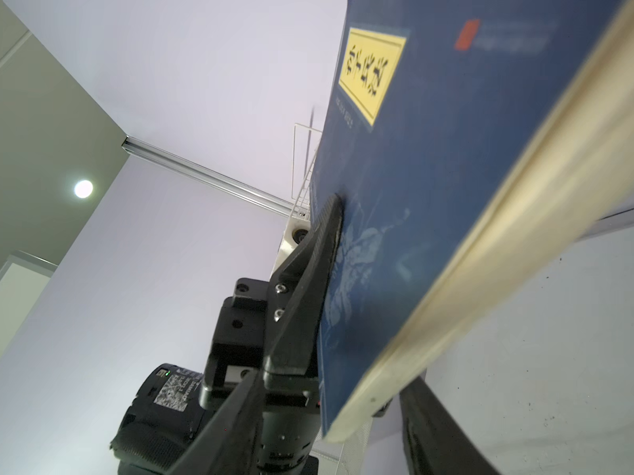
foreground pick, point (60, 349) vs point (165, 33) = point (165, 33)
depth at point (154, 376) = 7.7 inches
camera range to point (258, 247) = 28.4 inches
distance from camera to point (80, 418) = 23.8 inches
